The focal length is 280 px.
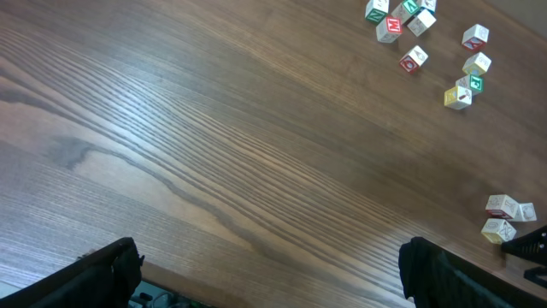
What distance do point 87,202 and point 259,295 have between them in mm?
259

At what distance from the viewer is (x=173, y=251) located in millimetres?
367

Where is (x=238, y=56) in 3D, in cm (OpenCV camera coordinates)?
(-5.8, -15.7, 44.2)

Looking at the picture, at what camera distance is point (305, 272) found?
0.398 meters

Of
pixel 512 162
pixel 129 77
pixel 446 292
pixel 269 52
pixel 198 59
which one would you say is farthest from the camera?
pixel 512 162

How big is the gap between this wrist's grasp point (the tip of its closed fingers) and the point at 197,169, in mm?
318

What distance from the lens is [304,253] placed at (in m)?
0.403

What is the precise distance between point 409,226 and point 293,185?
0.204m

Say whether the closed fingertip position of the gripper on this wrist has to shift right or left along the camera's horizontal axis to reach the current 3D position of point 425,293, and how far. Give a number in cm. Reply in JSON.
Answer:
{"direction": "right", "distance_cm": 4.8}

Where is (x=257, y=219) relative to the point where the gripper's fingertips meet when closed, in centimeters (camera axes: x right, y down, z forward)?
(-2.3, 5.9, 30.3)

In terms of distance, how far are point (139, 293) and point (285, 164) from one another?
0.819 ft

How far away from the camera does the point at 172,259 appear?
36.5 cm

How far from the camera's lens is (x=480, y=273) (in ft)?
0.220

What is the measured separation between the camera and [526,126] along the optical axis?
0.539 metres

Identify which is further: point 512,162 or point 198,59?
point 512,162

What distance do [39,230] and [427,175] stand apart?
0.571 meters

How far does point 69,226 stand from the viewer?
0.348 meters

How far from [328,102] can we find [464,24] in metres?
0.364

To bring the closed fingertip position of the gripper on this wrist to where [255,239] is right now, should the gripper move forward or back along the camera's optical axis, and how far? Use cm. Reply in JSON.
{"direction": "forward", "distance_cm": 29.7}

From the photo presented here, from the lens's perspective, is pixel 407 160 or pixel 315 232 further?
pixel 407 160

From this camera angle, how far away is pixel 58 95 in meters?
0.376

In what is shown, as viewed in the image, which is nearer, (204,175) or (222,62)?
(204,175)

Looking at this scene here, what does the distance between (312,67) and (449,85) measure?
27.2cm

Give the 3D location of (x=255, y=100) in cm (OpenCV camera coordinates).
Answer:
(-3.0, -8.4, 43.3)

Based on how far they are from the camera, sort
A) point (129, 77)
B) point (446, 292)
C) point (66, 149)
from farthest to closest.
1. point (129, 77)
2. point (66, 149)
3. point (446, 292)

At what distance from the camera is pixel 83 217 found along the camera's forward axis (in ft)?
1.159

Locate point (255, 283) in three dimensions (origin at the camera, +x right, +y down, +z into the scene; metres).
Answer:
(-0.027, 0.178, 0.381)
